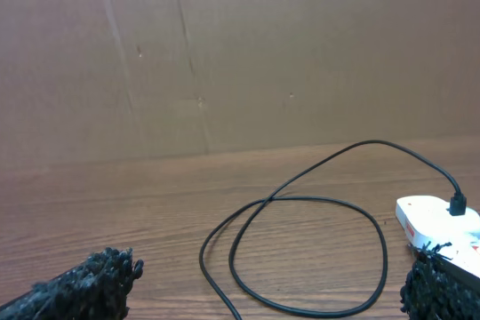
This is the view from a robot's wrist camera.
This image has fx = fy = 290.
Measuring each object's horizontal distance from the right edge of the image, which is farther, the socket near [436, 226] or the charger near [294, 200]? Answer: the charger
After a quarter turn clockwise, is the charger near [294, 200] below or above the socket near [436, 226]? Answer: above
